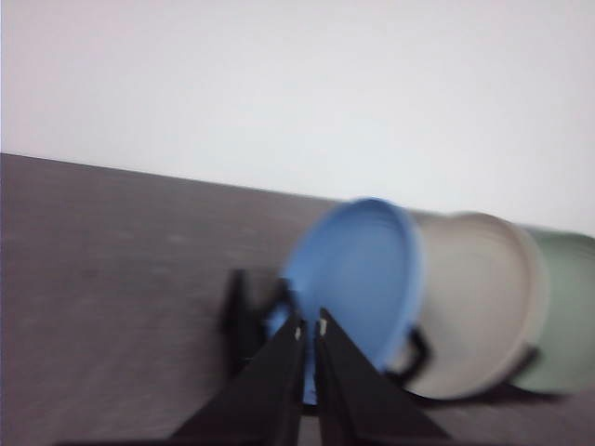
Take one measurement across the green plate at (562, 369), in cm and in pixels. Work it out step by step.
Physical size ≈ 19.7 cm
Opposite edges: (552, 392), (572, 233)
Size in the image = √((572 − 552)² + (392 − 233)²) = 160 px
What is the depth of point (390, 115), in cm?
80.0
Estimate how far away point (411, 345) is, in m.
0.45
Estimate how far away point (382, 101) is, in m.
0.78
